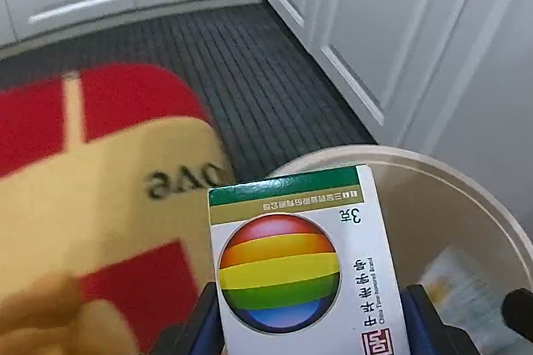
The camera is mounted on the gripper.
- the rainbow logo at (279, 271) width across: 3.3 centimetres
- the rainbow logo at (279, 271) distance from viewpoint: 10.2 centimetres
